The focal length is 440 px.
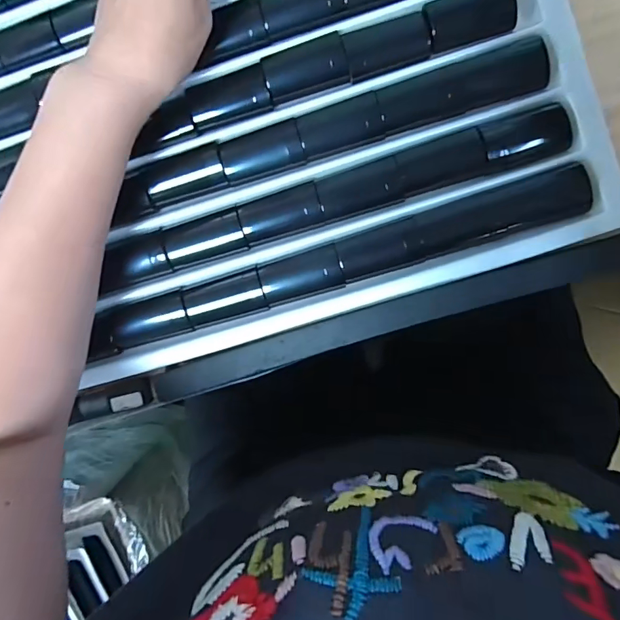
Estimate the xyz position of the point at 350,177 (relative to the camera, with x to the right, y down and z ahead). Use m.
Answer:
(0.027, -0.094, 0.299)

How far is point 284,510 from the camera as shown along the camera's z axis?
0.293 m

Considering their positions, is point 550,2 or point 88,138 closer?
point 88,138

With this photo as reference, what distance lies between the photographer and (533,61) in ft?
0.935

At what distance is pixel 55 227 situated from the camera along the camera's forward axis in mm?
243

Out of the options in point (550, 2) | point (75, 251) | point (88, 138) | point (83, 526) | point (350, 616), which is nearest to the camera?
point (350, 616)

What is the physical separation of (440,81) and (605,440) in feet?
1.226

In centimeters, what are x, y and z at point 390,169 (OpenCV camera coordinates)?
(5.4, -9.9, 29.7)

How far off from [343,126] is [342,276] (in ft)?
0.341

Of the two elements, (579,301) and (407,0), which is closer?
(407,0)

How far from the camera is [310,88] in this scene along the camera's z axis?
295mm

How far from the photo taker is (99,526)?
592mm

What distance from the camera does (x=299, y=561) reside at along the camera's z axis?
22.7 centimetres

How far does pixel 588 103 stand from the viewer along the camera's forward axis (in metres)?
0.291

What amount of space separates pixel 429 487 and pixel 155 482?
0.559 meters

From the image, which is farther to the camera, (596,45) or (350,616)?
(596,45)

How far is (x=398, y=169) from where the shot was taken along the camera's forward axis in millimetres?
297

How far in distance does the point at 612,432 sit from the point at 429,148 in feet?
1.126

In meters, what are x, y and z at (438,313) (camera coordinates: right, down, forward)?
(0.086, 0.000, 0.306)

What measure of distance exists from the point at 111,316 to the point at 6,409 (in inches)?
3.72

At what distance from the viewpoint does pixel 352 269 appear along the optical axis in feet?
1.022

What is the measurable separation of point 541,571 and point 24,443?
10.65 inches

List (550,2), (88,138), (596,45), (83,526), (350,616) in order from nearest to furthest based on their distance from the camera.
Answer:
1. (350,616)
2. (88,138)
3. (550,2)
4. (596,45)
5. (83,526)
